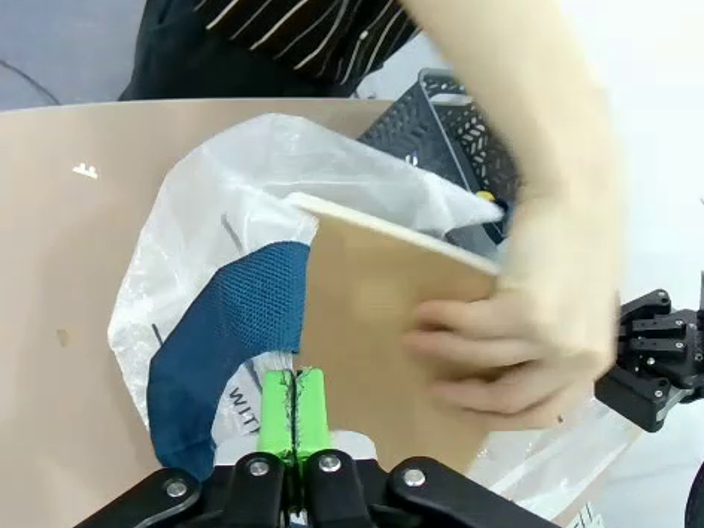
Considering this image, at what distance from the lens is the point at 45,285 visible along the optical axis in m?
0.353

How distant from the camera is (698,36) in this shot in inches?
42.00

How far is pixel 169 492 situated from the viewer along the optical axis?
100 millimetres

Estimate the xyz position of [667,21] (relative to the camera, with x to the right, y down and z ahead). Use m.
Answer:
(0.807, -0.621, 1.119)

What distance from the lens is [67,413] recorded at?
13.07 inches

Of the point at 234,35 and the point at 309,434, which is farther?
the point at 234,35

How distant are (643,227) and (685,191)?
0.483 ft

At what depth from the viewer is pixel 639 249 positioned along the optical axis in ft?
4.129

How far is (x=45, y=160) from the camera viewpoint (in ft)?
1.249

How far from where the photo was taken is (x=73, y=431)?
1.081ft

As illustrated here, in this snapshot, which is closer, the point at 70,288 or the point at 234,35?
the point at 70,288

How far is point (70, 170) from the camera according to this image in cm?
39.2

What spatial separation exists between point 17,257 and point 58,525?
0.642ft

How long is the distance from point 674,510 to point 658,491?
0.078m

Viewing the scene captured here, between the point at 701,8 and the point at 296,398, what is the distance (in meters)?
1.442

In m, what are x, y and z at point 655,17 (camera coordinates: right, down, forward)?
(0.785, -0.638, 1.140)

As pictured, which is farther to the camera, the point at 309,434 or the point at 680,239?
the point at 680,239
